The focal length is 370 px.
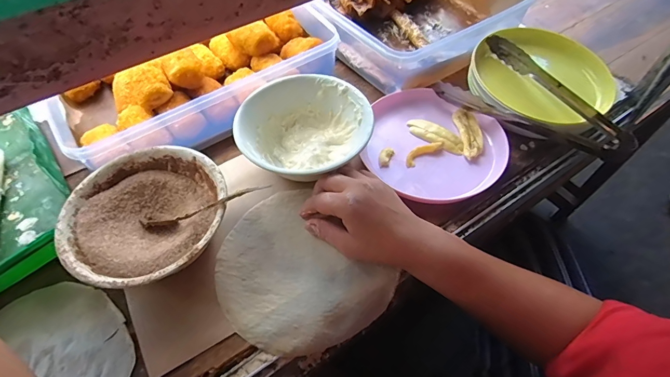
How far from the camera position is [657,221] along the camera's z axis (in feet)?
4.294

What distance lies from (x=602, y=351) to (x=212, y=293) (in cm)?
35.6

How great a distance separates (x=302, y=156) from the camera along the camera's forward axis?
456 mm

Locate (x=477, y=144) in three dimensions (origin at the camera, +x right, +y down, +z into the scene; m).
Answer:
(0.177, -0.054, 0.454)

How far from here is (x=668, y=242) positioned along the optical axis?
1.267 meters

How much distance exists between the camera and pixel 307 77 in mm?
466

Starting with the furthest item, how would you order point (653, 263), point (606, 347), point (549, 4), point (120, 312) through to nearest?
1. point (653, 263)
2. point (549, 4)
3. point (120, 312)
4. point (606, 347)

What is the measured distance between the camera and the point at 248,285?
369mm

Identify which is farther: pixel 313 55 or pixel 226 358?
pixel 313 55

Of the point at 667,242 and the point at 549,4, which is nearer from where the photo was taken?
the point at 549,4

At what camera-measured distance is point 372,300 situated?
1.194 feet

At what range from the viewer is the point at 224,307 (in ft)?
1.170

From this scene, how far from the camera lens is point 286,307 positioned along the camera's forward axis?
354 millimetres

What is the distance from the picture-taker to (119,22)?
9.7 cm

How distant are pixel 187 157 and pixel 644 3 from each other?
890 millimetres

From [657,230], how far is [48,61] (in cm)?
172.4

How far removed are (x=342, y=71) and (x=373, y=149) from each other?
168 millimetres

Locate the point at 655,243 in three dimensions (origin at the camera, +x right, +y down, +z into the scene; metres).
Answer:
(1.114, 0.190, 1.273)

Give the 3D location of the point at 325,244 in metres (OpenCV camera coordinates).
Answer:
(-0.010, 0.059, 0.390)

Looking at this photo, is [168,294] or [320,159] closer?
[168,294]

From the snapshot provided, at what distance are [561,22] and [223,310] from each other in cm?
78.2

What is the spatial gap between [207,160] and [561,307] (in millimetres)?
385

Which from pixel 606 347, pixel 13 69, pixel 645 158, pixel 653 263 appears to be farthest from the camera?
pixel 645 158
